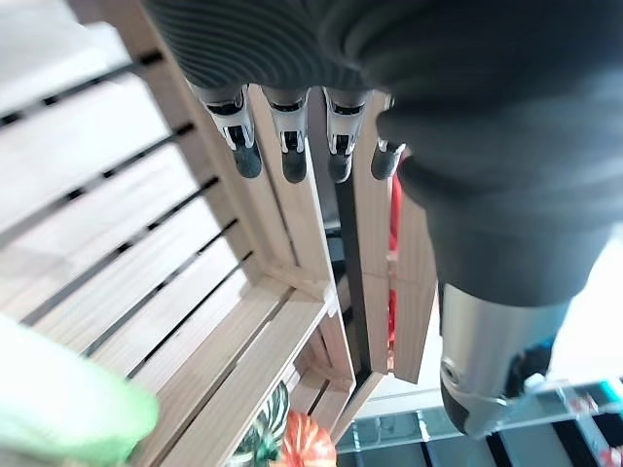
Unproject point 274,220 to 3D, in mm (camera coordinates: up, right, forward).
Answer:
(49, -66, 463)

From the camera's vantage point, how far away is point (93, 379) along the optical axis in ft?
0.965

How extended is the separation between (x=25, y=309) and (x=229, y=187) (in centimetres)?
25.5

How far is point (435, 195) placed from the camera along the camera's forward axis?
6.4 centimetres

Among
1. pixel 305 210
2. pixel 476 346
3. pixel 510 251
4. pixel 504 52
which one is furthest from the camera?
pixel 305 210

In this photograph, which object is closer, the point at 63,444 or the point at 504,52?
the point at 504,52

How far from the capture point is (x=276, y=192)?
16.54 inches

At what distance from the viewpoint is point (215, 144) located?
1.296 ft

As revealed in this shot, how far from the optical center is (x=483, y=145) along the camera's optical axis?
5.2 cm

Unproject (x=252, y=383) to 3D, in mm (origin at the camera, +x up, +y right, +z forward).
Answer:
(-181, -91, 423)

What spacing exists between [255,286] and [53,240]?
0.292 m

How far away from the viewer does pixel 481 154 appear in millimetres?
53

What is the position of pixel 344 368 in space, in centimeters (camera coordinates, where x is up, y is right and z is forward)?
(-29.5, 6.5, 78.0)

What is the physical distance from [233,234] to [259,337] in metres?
0.163

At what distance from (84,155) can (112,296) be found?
15.8 centimetres

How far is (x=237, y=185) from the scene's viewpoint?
437 millimetres

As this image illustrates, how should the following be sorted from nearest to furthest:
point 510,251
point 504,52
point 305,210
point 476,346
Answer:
point 504,52 → point 510,251 → point 476,346 → point 305,210

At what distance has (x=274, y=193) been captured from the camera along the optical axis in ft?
1.390

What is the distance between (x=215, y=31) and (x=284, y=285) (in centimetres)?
47.4

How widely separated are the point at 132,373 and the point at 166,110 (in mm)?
333

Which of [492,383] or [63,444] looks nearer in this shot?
[492,383]

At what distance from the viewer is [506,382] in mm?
88
